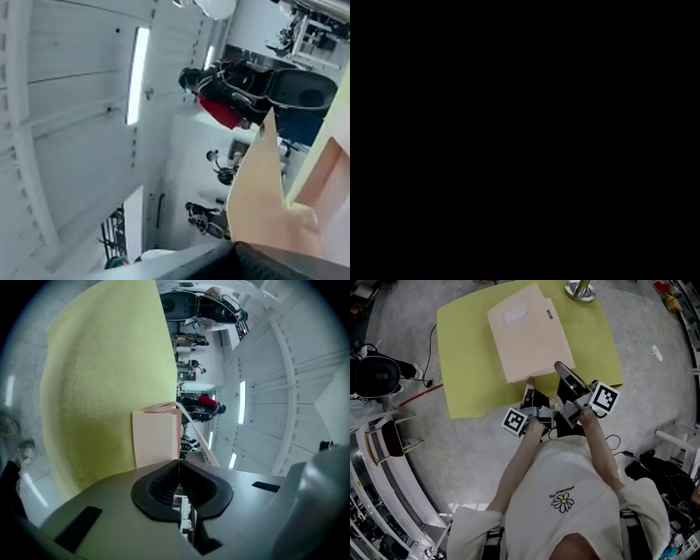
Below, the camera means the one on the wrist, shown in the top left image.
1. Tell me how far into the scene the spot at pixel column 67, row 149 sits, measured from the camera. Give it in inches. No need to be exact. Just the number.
96
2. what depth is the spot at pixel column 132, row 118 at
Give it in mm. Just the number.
2717
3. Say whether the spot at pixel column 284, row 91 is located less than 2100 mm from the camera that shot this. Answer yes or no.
yes
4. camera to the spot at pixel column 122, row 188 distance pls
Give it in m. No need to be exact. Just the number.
3.60
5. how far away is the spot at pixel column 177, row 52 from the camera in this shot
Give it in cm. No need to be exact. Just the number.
395
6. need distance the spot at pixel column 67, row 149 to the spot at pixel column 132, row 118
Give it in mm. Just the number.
865
